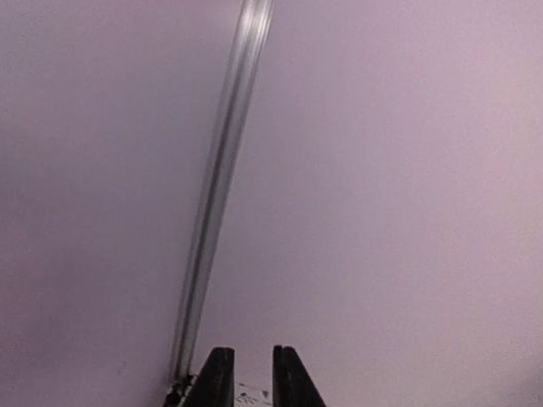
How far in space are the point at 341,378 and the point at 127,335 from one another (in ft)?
1.316

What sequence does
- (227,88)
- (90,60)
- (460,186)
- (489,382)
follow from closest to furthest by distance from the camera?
(90,60) → (227,88) → (460,186) → (489,382)

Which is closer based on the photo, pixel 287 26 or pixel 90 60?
pixel 90 60

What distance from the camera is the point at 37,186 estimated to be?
0.138 m

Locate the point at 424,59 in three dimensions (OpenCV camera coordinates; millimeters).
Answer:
(205, -187, 404)

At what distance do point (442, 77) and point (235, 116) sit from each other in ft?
0.928

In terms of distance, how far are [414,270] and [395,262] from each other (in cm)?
3.4

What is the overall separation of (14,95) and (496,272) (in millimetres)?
589

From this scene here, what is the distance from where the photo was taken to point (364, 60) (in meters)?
0.419

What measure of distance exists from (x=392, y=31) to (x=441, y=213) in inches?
10.14

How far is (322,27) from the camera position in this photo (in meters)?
0.415

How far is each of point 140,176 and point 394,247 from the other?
36.4 centimetres

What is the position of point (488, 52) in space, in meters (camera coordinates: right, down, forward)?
(0.300, -0.200, 0.382)

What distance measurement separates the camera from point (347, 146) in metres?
0.453

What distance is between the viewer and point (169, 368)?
0.520 metres

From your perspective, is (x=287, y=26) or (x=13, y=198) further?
(x=287, y=26)

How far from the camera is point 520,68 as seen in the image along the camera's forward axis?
1.239 feet

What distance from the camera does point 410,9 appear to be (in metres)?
0.386

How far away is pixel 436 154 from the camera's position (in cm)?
43.3

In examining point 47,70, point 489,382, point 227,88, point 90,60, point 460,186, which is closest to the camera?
point 47,70

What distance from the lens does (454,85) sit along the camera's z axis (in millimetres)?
405

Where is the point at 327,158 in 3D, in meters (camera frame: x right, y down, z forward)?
(0.075, -0.060, 0.462)

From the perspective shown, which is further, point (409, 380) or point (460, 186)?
point (409, 380)
